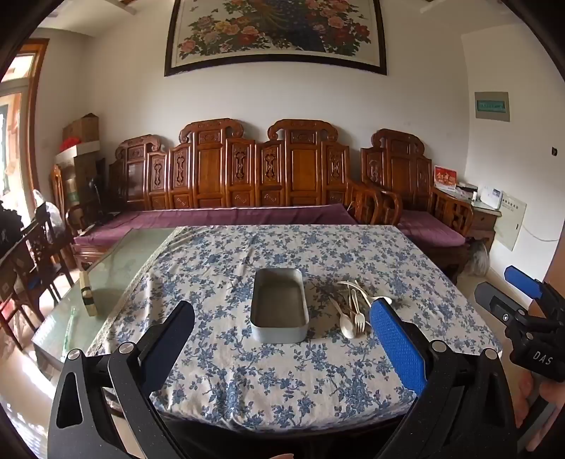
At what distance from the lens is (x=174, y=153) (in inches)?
58.16

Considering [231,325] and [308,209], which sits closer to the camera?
[231,325]

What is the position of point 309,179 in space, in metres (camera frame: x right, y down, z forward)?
(0.198, -0.447, 1.545)

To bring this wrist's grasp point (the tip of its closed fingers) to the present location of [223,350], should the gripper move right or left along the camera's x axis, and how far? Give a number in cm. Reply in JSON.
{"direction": "left", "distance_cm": 12.2}

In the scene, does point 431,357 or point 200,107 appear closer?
point 431,357

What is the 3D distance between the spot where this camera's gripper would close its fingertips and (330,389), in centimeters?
31.7

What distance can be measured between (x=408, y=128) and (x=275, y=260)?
1652mm

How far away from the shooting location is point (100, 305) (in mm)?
458

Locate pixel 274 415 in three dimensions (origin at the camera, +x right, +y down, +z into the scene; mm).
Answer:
(-13, 293, 276)

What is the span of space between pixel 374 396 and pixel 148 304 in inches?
22.45

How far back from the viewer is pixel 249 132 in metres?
1.490

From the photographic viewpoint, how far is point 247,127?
147.2cm

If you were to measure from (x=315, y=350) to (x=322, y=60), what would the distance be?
181.6 cm

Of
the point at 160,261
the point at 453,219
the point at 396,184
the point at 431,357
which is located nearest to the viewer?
the point at 431,357

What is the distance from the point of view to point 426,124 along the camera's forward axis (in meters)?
1.402

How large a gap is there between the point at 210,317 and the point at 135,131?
1836mm

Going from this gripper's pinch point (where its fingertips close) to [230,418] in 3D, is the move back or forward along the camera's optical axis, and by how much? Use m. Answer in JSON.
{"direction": "forward", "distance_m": 0.135}

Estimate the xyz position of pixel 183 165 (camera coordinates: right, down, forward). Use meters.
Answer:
(-0.767, -0.588, 1.501)

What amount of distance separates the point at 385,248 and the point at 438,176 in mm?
1370

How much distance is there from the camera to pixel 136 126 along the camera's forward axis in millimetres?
1385

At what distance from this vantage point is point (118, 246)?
779mm

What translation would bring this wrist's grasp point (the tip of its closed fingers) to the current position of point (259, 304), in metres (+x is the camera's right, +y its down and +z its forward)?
(-0.056, 0.127, 0.400)

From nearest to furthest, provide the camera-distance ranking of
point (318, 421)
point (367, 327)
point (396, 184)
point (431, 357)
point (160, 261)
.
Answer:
point (431, 357) < point (318, 421) < point (367, 327) < point (160, 261) < point (396, 184)

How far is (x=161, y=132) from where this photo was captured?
143.7cm

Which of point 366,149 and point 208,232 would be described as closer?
point 208,232

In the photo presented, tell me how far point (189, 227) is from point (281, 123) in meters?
1.016

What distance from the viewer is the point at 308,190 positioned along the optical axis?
5.125 ft
